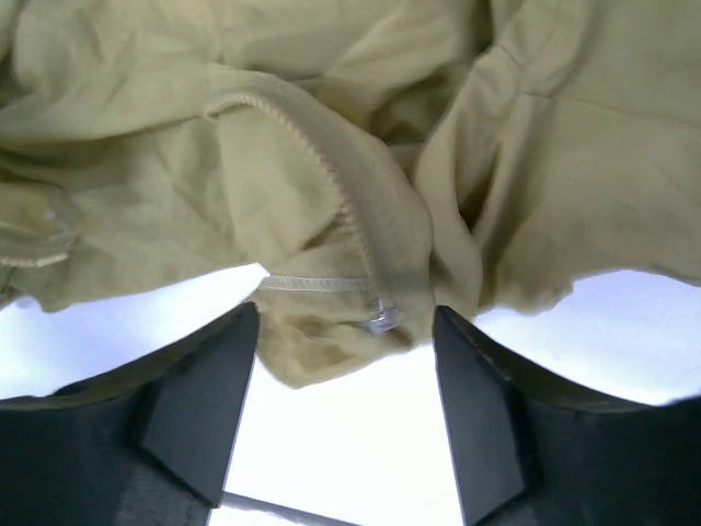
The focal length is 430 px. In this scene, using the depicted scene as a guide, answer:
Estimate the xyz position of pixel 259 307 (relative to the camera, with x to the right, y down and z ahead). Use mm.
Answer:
(-46, 21, 199)

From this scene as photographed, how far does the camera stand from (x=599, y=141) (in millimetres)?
138

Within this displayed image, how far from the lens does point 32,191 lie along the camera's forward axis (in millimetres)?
248

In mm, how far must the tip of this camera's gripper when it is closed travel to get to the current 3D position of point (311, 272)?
38

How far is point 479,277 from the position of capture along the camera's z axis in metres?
0.17

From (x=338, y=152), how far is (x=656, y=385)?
18.7cm

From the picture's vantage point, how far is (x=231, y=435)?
123mm

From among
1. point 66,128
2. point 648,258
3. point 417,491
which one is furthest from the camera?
point 417,491

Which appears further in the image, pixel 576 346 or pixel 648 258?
pixel 576 346

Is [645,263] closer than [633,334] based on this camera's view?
Yes

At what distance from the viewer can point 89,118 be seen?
0.22m

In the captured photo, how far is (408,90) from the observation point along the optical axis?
16.1 centimetres

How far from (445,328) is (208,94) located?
0.15 m

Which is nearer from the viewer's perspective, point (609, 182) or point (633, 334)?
point (609, 182)

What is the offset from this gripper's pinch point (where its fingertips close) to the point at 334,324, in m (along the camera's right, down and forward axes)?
(-0.005, 0.009, 0.039)

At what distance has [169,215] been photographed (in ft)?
0.79

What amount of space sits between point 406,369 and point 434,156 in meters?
0.14

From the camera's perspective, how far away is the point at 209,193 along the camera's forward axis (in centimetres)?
23.0

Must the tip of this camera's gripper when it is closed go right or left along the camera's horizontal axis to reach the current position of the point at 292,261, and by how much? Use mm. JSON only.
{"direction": "left", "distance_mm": 23}

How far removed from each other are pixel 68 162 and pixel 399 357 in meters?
0.22

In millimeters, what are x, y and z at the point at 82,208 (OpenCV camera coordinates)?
(-166, -31, 256)

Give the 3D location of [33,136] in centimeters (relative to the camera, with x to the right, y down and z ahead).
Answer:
(-17.6, -6.7, 23.0)

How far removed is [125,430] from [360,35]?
0.17 metres

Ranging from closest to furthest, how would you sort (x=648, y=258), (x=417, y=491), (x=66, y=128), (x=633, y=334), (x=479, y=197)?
1. (x=648, y=258)
2. (x=479, y=197)
3. (x=633, y=334)
4. (x=66, y=128)
5. (x=417, y=491)

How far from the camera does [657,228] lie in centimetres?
13.2

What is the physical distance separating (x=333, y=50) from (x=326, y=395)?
202mm

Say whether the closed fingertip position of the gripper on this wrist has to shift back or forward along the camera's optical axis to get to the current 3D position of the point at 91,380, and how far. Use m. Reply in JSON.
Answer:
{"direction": "back", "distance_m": 0.066}
